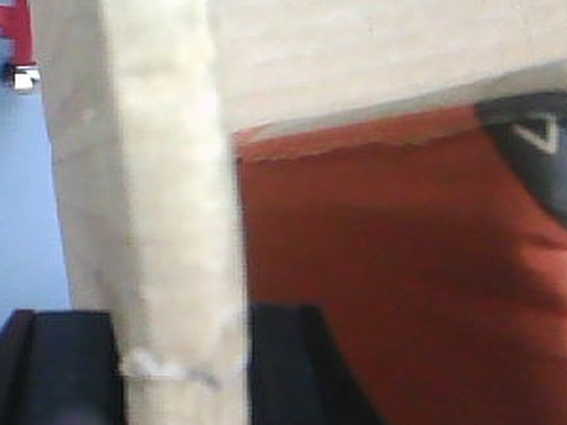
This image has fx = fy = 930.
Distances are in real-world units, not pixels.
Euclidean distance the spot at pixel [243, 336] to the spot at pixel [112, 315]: 0.015 metres
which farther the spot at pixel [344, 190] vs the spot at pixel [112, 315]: the spot at pixel [344, 190]
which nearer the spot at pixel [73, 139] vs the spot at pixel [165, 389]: the spot at pixel [165, 389]
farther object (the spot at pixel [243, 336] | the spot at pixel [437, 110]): the spot at pixel [437, 110]
